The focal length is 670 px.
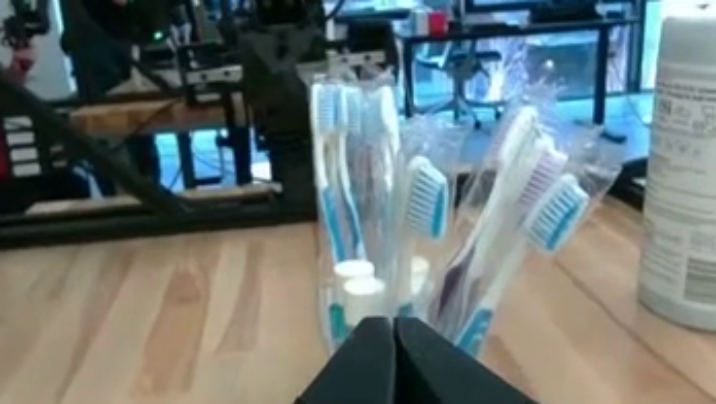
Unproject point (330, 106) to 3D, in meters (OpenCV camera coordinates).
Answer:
(-0.019, -0.063, 0.448)

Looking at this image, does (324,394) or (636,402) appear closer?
(324,394)

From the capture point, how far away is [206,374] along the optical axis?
456 mm

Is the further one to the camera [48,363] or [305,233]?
[305,233]

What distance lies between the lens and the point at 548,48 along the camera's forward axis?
4560mm

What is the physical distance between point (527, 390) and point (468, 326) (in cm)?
16.0

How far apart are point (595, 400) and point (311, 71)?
340 millimetres

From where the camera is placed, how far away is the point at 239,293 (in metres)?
0.584

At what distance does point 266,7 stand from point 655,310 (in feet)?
1.303

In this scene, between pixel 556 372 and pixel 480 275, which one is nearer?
pixel 480 275

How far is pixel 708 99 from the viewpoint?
435mm

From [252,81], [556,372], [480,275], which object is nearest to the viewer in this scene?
[480,275]

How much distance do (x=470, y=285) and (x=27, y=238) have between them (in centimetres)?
61.0

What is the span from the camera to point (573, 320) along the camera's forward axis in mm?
502

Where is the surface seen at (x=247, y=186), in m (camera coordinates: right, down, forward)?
(-0.147, -0.020, 0.893)

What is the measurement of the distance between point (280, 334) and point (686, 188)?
0.306m

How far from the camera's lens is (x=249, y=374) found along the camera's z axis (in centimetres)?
45.3

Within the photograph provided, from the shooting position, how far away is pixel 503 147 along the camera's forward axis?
293 mm

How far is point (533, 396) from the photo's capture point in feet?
1.346

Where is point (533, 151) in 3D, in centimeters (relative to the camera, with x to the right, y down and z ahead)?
(7.2, -2.0, 27.7)

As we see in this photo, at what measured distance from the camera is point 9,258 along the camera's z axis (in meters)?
0.704

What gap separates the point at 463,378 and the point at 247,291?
0.523 meters

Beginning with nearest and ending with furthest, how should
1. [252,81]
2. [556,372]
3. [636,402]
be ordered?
[636,402], [556,372], [252,81]
